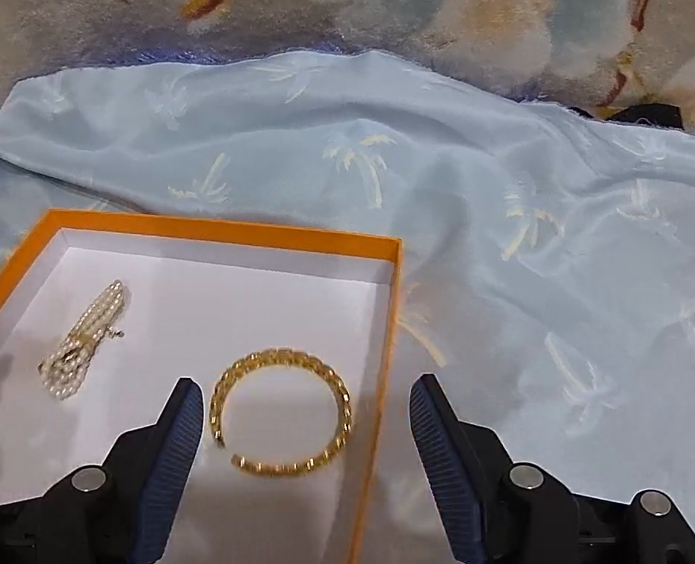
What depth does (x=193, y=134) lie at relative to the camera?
26.7 centimetres

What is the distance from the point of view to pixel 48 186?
0.900ft

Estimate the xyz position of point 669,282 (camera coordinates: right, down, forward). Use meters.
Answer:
(0.173, 0.001, 0.204)

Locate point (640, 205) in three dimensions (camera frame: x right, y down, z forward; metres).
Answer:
(0.174, -0.044, 0.232)

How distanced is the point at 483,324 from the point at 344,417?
0.240ft

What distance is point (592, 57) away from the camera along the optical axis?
27.0 cm

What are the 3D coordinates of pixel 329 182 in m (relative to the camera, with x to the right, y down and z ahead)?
(-0.010, -0.054, 0.248)

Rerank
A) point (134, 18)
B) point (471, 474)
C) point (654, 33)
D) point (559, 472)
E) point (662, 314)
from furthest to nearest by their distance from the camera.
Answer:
point (134, 18) → point (654, 33) → point (662, 314) → point (559, 472) → point (471, 474)

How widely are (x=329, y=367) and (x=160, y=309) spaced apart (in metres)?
0.09

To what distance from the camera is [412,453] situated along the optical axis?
0.17 m

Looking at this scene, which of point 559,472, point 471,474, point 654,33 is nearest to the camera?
point 471,474

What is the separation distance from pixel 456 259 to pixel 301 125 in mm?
119

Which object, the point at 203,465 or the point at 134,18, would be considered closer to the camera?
the point at 203,465

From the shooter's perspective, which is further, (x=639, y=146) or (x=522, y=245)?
(x=639, y=146)

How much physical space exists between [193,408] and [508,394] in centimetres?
12.8

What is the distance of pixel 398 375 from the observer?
0.643ft

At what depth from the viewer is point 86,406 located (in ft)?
0.61

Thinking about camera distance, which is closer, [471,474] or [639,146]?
[471,474]

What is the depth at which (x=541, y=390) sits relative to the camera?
18.1 cm

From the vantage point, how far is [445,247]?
0.22 metres

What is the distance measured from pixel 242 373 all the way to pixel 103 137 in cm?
19.9

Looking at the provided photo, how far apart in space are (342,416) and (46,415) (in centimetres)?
13.9

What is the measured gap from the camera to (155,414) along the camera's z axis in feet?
0.61
